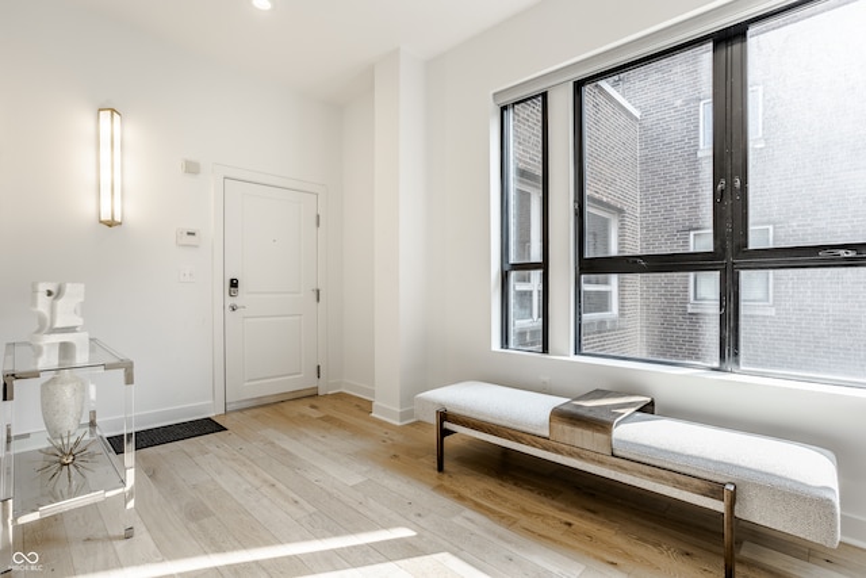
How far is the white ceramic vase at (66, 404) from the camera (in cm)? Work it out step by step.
Opposite edges: (63, 370), (63, 438)
Actual size ~ 31.5 cm
Size in the image = 438 - 370 = 68 px
Focal length ~ 430 px
Distance from the camera = focal length * actual size / size in the image = 430 * 31.5 / 68 = 199.2 cm
